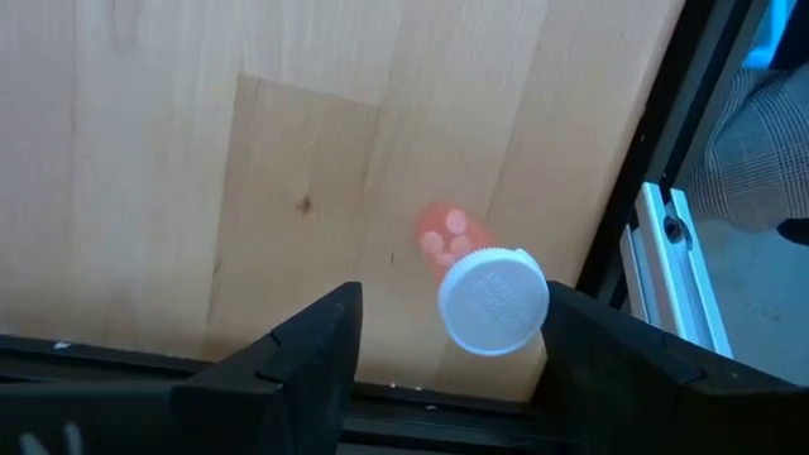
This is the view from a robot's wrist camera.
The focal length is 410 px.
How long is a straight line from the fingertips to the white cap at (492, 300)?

2.1 cm

